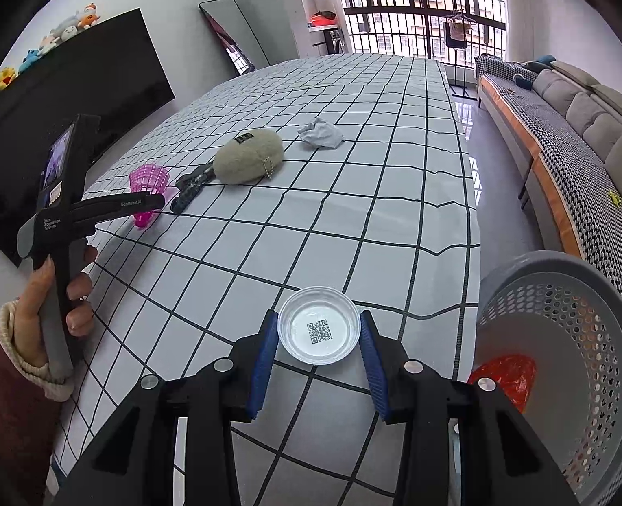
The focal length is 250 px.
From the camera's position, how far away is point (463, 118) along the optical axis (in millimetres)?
1802

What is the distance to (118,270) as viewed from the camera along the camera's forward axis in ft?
0.70

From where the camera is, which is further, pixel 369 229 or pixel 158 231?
pixel 158 231

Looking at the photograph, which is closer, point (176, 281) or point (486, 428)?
point (486, 428)

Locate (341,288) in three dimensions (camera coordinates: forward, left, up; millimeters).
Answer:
(150, -18, -21)

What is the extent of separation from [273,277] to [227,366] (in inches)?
3.81

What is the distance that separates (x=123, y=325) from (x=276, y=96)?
1.620ft

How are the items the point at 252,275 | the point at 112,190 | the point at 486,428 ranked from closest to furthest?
the point at 486,428 → the point at 252,275 → the point at 112,190

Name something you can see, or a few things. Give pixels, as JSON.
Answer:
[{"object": "clear shallow cup", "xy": [318, 325]}, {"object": "grey basket", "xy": [592, 350]}]

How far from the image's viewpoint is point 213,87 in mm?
1609

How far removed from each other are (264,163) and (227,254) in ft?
0.31

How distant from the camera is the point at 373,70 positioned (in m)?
0.49

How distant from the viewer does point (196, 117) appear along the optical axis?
0.53 meters

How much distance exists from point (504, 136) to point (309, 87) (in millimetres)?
1608

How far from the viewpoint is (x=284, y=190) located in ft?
0.73

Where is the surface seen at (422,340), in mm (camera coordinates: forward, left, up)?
(117, -58, -46)

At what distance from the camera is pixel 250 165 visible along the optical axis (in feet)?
0.73

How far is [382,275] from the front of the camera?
149mm
